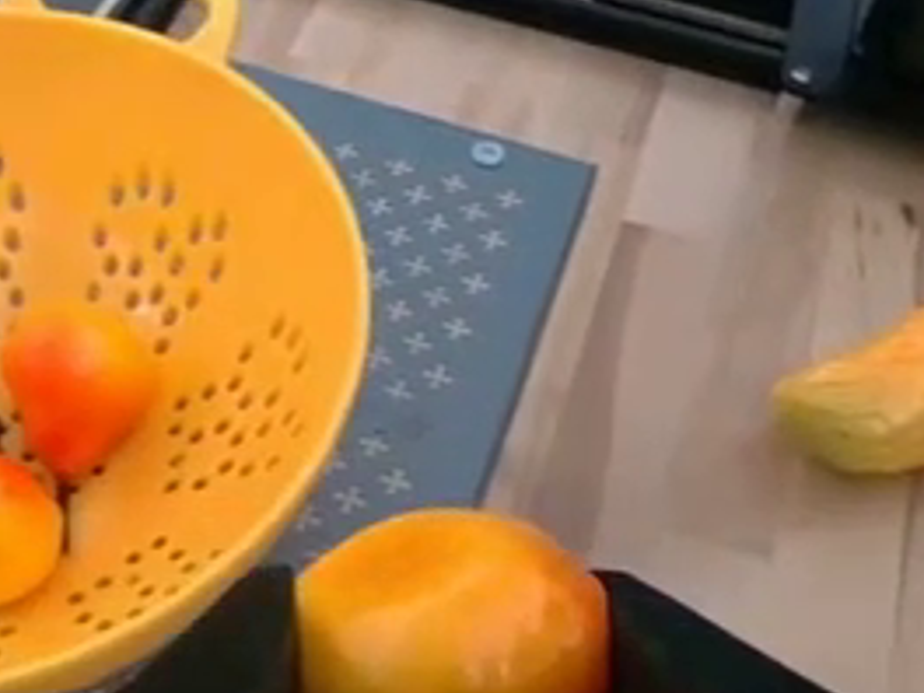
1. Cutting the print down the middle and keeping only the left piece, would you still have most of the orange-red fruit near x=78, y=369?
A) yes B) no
A)
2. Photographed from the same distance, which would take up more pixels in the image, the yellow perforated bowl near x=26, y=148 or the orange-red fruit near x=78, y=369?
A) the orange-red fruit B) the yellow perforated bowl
B)
